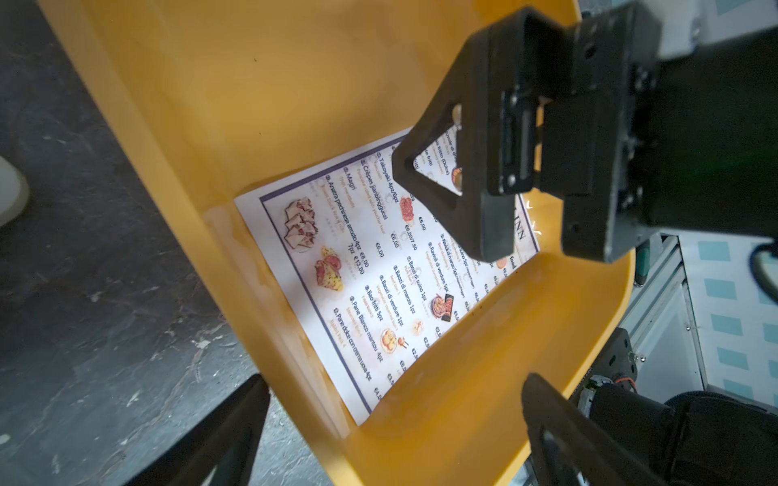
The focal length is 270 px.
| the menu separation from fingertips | 0.09 m |
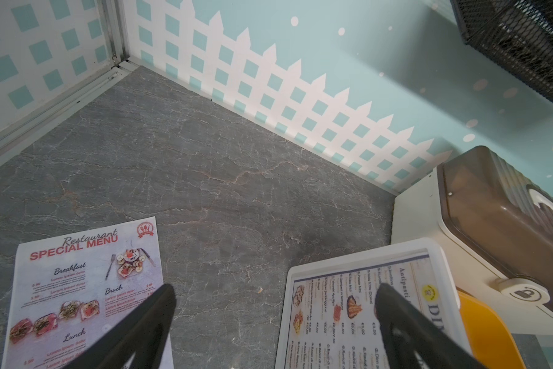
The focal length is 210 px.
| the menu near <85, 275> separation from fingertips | 0.28 m |
